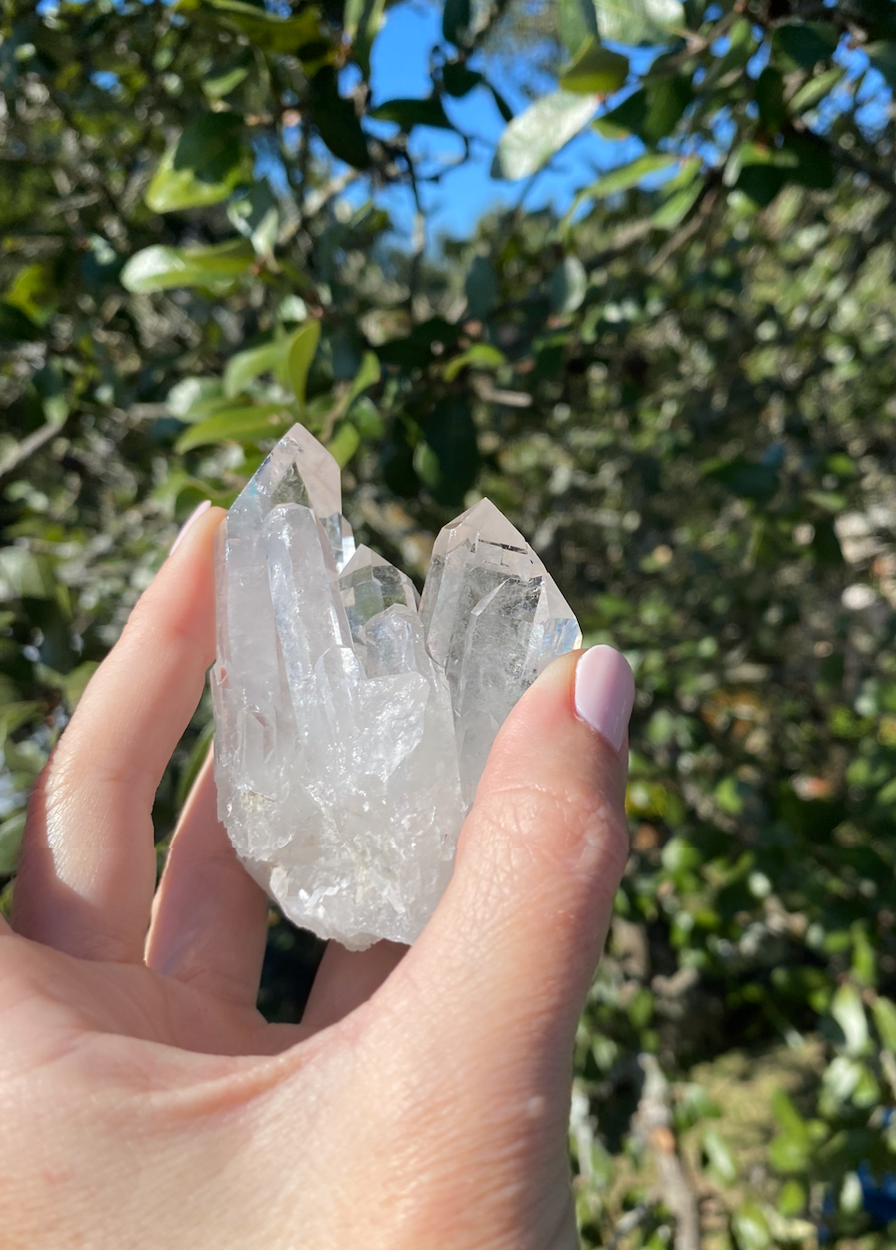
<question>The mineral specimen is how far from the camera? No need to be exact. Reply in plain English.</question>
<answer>The mineral specimen sits about 5 inches away.</answer>
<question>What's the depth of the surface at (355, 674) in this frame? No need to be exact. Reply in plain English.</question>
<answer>5 inches or so.</answer>
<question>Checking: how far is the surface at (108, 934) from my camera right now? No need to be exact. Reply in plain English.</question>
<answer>5 inches.</answer>
